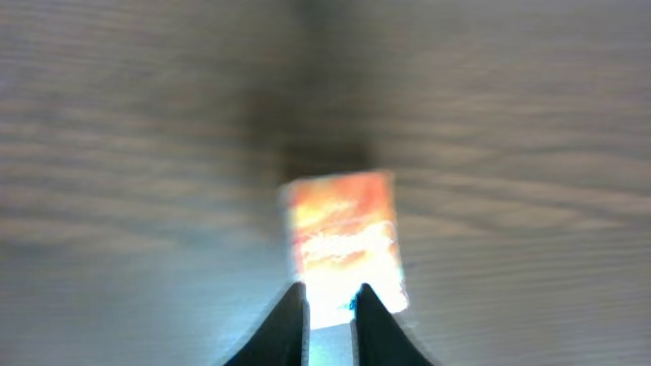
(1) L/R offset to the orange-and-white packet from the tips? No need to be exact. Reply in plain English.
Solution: Maybe 6 mm to the right.
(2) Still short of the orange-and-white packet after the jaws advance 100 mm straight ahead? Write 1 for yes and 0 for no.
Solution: 0
